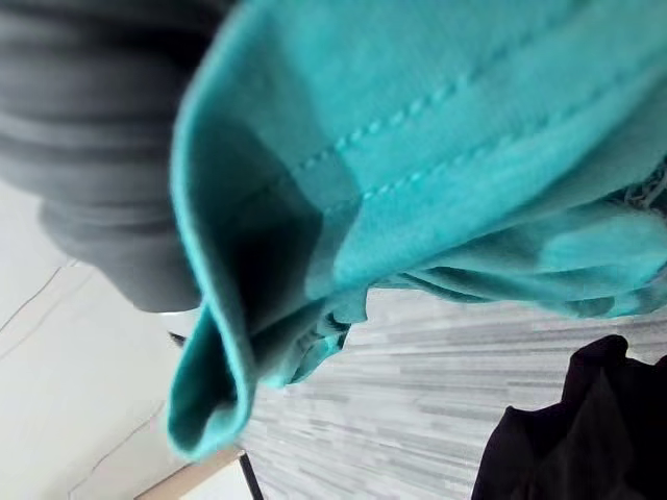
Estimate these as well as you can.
distance camera point (446, 344)
[inches] A rough figure will do. Digits only.
33
Looking at this photo, would you say point (330, 199) is nearer to the camera than point (473, 456)? Reply YES or NO.
YES
distance from camera to point (212, 328) (inches)? A rough figure will do. Digits only.
3
Give an estimate of the distance between point (212, 328) and point (473, 456). [inches] A rough figure will do. Digits only.
41
Which is farther out, point (229, 370) or point (235, 89)?
point (229, 370)
